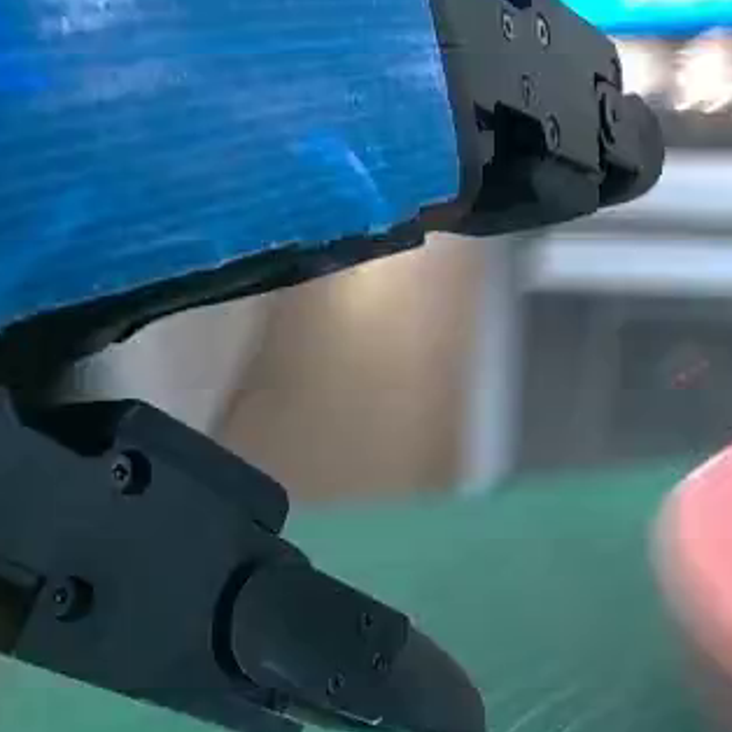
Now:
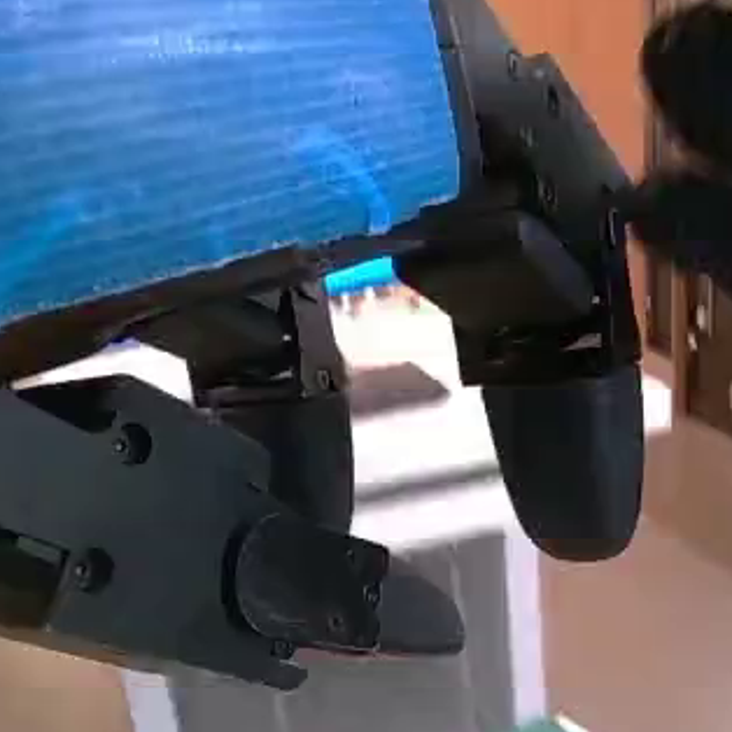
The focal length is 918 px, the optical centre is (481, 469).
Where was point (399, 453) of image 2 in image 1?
out of view
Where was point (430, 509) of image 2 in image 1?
out of view
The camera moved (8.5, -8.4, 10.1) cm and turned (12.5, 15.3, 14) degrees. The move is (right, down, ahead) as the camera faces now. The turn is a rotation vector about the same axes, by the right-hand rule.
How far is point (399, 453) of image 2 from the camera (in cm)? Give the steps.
Match in image 1: out of view, so can't triangulate
Estimated depth: about 90.2 cm
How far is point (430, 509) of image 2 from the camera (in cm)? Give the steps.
Match in image 1: out of view, so can't triangulate
Estimated depth: about 96.8 cm
